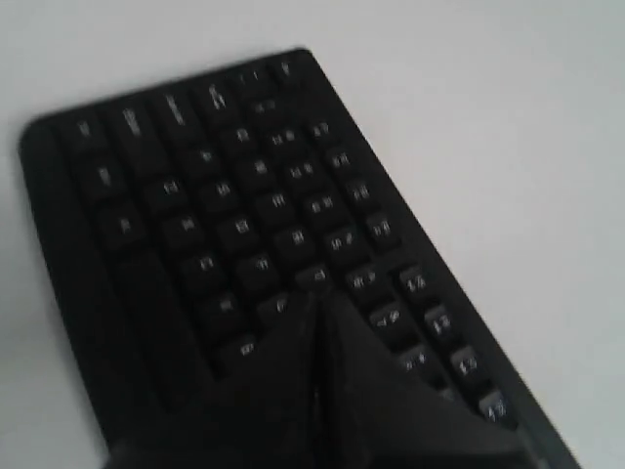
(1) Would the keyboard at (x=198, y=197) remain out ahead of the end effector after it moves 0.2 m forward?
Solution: no
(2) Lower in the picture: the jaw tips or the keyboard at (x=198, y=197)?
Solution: the jaw tips
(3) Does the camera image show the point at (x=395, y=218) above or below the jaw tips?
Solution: above
